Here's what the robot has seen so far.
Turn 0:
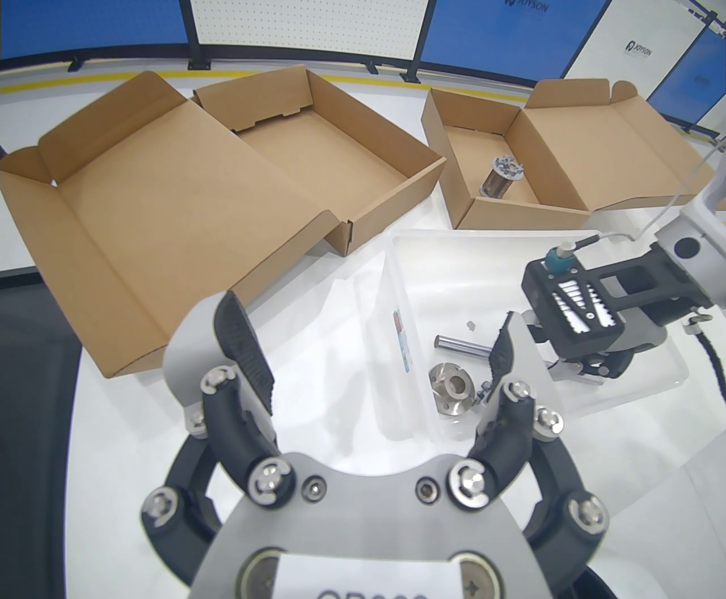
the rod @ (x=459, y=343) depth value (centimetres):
31.7
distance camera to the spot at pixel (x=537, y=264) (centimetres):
19.0
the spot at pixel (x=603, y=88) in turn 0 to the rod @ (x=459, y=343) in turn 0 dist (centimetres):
66.1
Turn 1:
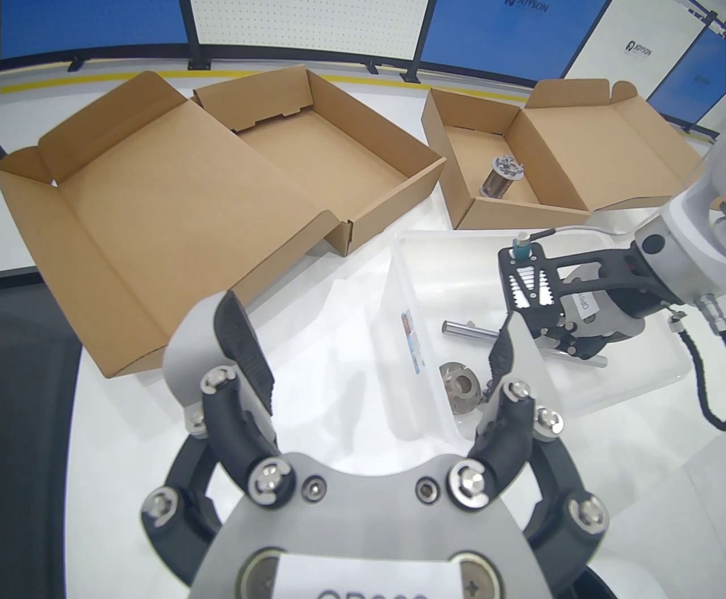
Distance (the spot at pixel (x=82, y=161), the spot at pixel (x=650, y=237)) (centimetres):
58.5
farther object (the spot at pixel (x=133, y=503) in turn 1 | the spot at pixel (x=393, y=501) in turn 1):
spot at pixel (x=133, y=503) in turn 1
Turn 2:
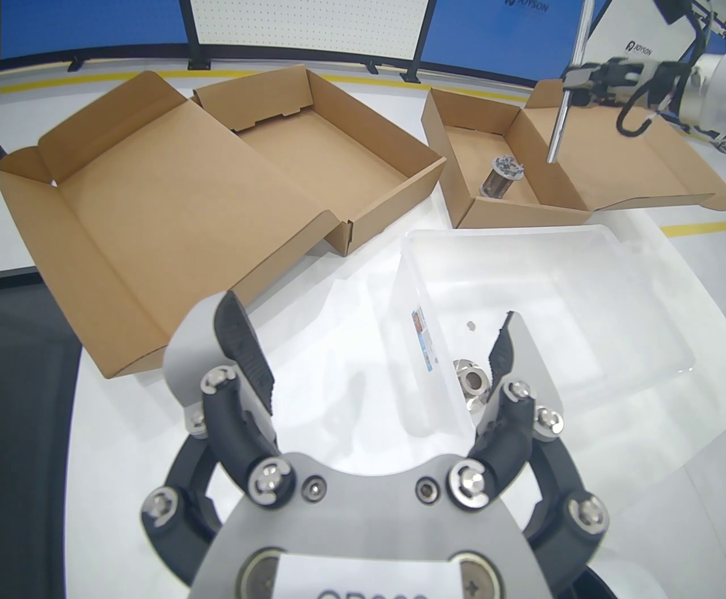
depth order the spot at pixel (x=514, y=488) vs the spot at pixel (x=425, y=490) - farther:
spot at pixel (x=514, y=488)
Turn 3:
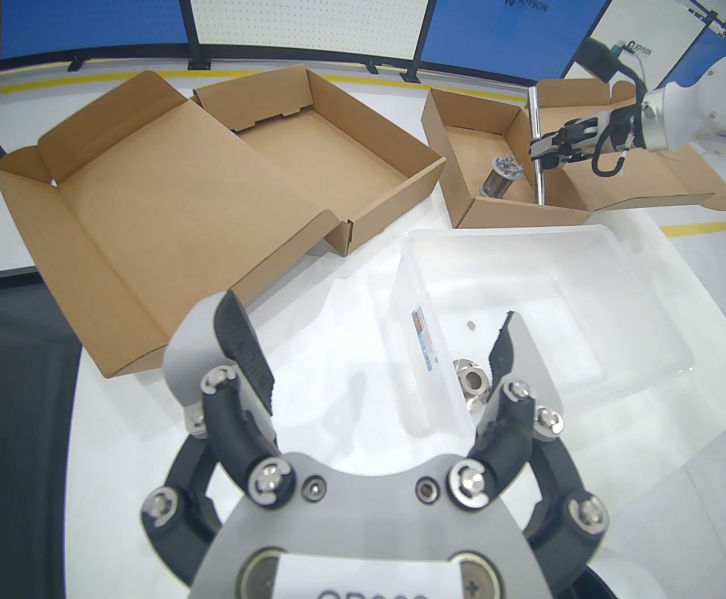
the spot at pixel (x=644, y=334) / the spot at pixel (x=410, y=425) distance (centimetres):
31.4
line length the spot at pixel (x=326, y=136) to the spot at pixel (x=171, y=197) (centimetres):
29.4
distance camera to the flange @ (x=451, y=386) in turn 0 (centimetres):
28.7
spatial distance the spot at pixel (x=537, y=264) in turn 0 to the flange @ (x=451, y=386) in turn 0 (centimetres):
15.4
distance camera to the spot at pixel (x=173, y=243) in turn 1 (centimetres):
28.0
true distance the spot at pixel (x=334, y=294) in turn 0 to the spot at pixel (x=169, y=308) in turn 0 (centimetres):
17.2
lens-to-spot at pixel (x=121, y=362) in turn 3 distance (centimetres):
19.3
